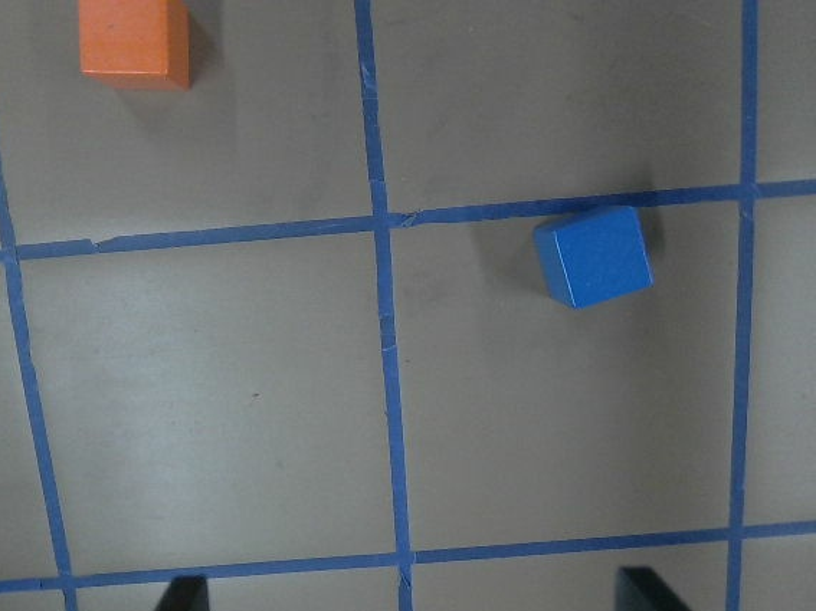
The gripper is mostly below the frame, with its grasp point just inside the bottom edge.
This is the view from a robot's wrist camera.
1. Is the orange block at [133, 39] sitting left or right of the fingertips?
left
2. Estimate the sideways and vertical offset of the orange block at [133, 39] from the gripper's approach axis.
0.137 m left, 0.204 m up
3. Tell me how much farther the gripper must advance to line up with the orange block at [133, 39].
0.225 m
